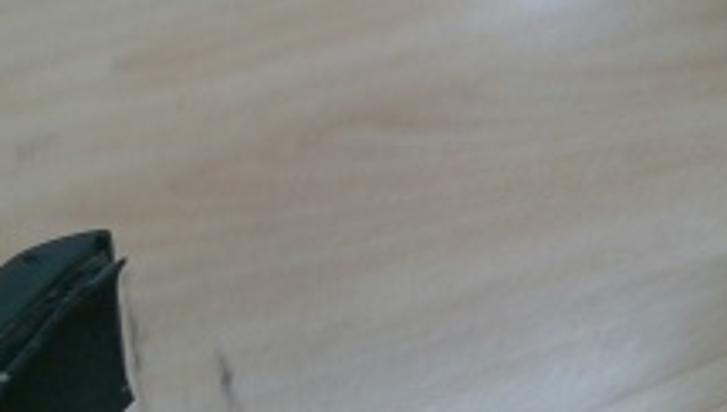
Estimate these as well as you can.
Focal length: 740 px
1. distance from camera to the surface at (x=519, y=359)? In cm, please. Round it.
19
2. Need the closer of the surface at (x=184, y=363) and the surface at (x=684, y=106) to the camera.
surface at (x=184, y=363)
3. Tell me the distance from the viewpoint to the surface at (x=461, y=214). In cm, please. Round it.
21
4. Has the surface at (x=508, y=359) got more than 30 cm of space between it and the camera? Answer yes or no.
no
5. What's the camera depth reading for the surface at (x=316, y=136)? In cm, please. Round it.
23
6. How far apart, point to point, are the surface at (x=684, y=106) and the surface at (x=461, y=214)? In cm, please. Round it.
8
7. Depth to the surface at (x=373, y=21), please. In cm, please. Round it.
25
